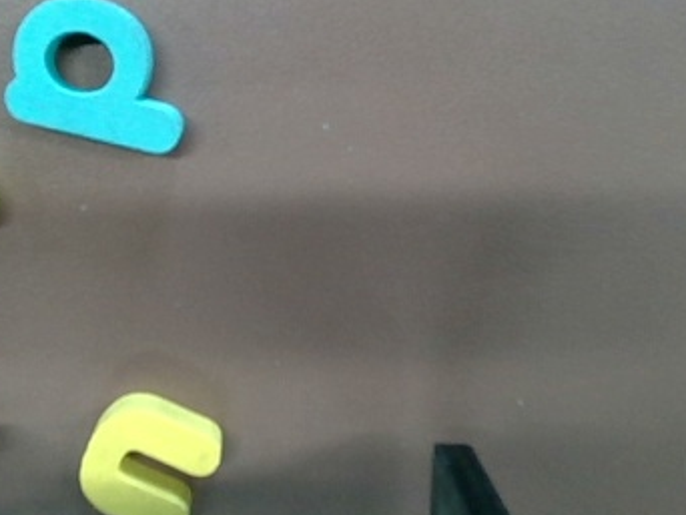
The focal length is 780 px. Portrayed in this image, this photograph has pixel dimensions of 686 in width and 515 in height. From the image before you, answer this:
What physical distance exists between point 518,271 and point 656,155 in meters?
0.035

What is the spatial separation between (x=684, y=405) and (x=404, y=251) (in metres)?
0.067

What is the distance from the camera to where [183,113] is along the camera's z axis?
0.142 meters

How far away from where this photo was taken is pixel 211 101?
0.142 meters

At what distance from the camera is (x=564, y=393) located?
165 millimetres

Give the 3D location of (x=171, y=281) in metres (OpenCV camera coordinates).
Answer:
(-0.033, 0.005, 0.149)

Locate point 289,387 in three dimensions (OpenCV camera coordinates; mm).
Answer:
(-11, 26, 157)

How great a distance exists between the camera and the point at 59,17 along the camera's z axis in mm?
128

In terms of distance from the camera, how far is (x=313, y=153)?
14.7 cm

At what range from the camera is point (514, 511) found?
170mm

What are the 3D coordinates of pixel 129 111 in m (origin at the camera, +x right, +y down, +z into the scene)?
(-0.038, -0.026, 0.133)

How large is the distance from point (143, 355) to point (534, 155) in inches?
3.36

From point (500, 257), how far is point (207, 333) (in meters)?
0.059

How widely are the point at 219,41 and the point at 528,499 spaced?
0.368 ft

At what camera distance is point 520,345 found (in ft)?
0.529

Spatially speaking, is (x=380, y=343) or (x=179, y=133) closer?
(x=179, y=133)

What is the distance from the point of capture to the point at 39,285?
146 mm

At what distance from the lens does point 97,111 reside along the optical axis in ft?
0.433

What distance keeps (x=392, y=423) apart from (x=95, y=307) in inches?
2.50
